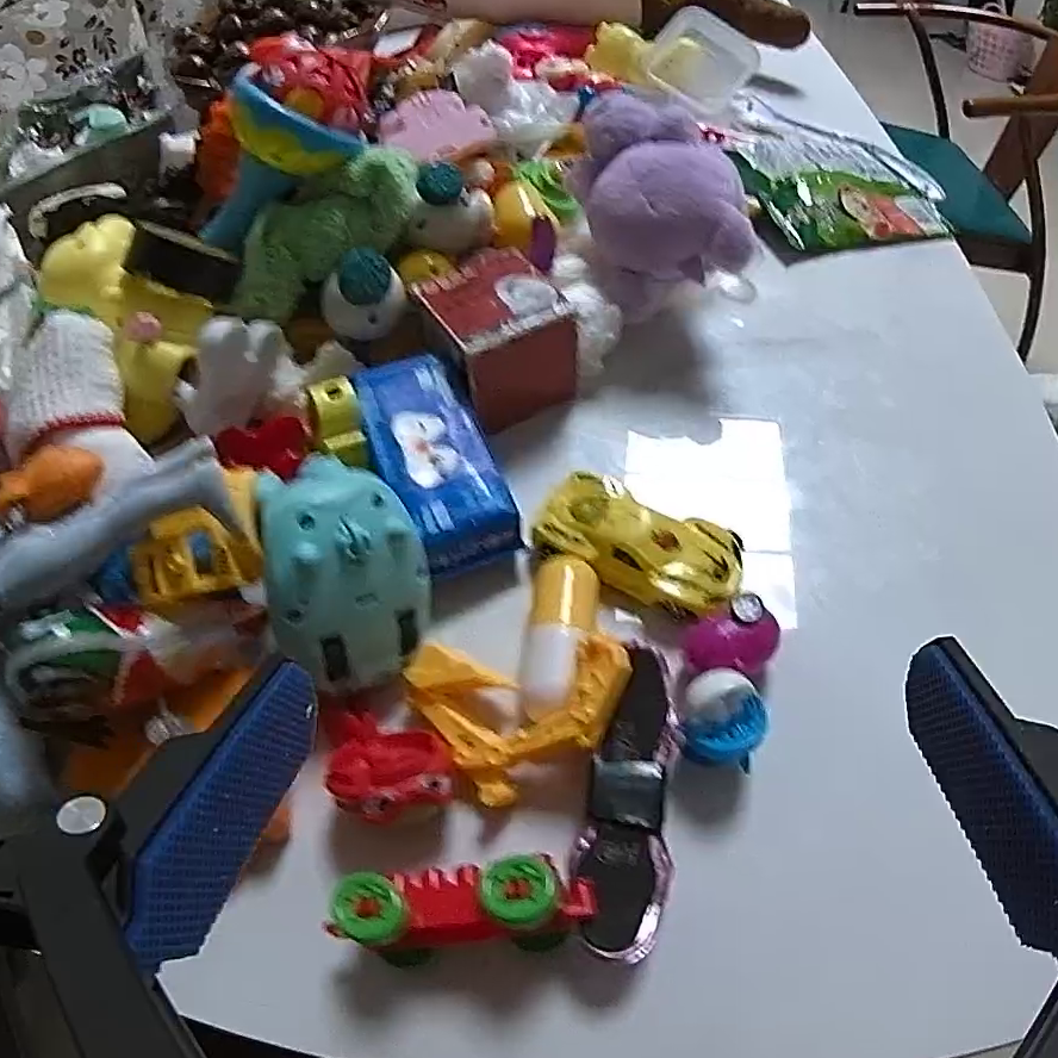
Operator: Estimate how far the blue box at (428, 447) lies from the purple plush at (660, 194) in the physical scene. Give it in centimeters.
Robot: 14.5 cm
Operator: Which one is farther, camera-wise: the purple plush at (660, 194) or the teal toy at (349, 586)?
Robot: the purple plush
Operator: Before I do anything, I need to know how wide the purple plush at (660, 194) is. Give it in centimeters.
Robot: 6.9 cm
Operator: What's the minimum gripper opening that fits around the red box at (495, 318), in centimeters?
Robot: 5.1 cm
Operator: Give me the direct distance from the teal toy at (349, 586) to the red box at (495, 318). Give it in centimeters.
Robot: 12.1 cm
